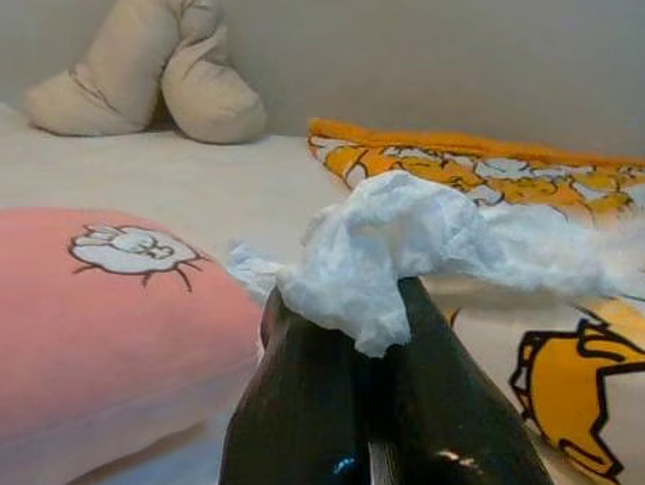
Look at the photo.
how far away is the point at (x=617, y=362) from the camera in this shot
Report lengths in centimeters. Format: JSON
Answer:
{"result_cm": 33.1}
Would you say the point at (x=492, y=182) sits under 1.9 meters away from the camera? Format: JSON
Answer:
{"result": true}
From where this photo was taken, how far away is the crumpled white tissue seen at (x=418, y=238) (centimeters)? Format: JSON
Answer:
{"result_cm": 8.1}
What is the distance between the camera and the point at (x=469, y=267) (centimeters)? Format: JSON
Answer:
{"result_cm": 8.5}
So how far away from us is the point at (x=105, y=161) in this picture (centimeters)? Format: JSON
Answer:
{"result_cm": 90.9}
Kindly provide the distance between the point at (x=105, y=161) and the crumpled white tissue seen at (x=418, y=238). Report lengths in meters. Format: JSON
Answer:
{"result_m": 0.913}
